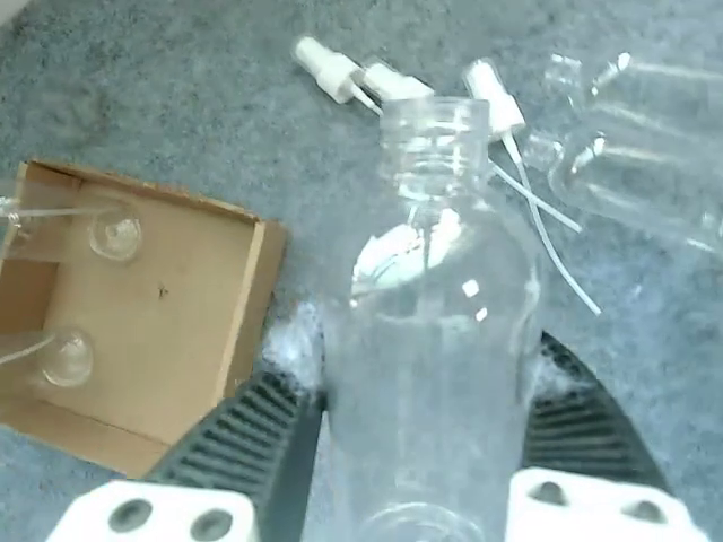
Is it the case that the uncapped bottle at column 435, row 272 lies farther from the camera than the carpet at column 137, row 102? no
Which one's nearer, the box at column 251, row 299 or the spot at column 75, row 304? the box at column 251, row 299
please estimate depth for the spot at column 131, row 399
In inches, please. 12.5 inches
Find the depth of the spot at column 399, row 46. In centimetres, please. 29.2 centimetres
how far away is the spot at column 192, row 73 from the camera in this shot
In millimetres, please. 316 millimetres
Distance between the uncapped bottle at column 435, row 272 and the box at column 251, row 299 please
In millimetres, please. 191 millimetres
